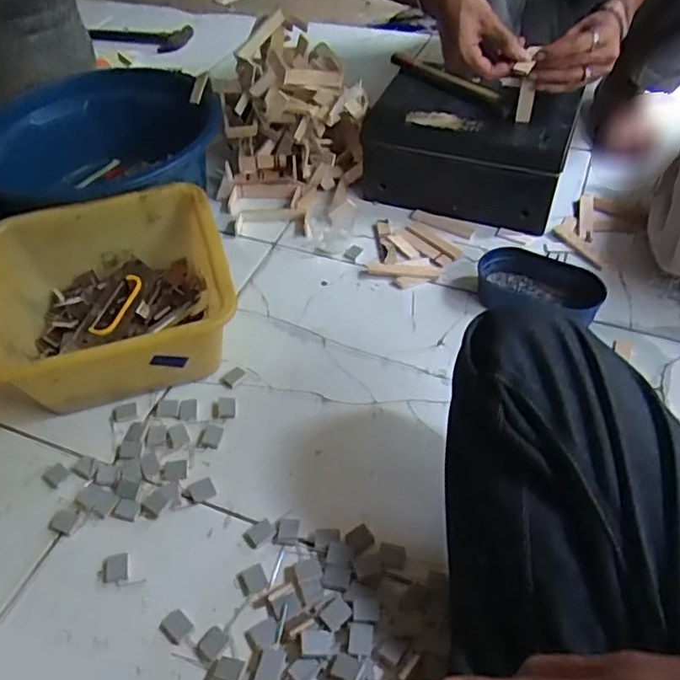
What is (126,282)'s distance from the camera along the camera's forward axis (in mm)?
753

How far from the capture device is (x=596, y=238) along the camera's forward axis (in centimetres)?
85.5

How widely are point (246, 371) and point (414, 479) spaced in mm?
239

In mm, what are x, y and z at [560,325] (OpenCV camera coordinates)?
(178, -11, 491)

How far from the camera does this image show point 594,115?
105.2 cm

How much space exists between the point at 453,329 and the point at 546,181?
0.24 m

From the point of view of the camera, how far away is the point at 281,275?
2.771ft

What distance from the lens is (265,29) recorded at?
3.015ft

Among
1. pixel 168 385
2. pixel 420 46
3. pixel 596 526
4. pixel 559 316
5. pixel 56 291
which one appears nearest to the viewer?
pixel 596 526

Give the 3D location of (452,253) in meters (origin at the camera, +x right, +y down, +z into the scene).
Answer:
(0.159, -0.121, 0.857)

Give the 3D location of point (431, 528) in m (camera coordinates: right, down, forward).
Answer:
(0.088, 0.183, 0.584)

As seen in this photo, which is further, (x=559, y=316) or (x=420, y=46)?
(x=420, y=46)

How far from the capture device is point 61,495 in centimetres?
62.1

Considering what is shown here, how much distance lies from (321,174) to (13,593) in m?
0.68

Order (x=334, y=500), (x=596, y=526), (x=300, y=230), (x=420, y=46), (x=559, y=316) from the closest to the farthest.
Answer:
(x=596, y=526) < (x=559, y=316) < (x=334, y=500) < (x=300, y=230) < (x=420, y=46)

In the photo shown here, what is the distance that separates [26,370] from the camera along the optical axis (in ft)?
1.98

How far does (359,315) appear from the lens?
78.9cm

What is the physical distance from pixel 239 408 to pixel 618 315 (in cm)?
47.6

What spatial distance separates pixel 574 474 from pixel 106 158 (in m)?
0.92

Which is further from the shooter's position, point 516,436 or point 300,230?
point 300,230

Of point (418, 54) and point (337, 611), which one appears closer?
point (337, 611)

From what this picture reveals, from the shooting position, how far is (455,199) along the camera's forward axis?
87.5cm

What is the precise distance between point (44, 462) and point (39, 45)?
0.81m
